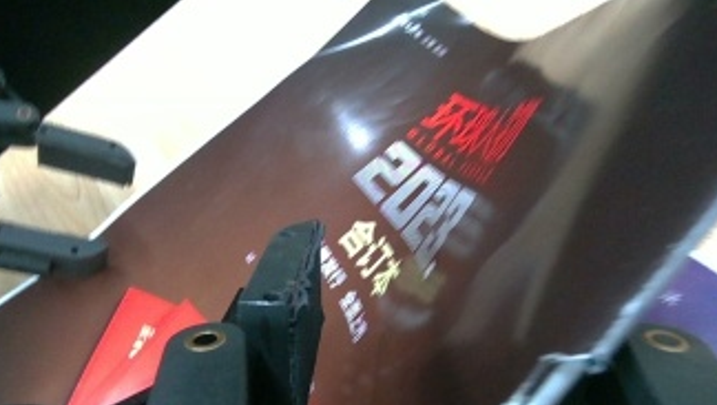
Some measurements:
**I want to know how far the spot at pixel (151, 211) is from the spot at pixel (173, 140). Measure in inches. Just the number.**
3.3

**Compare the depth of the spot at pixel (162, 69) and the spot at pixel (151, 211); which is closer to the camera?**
spot at pixel (151, 211)

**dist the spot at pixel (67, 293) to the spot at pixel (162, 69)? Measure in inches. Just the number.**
7.1

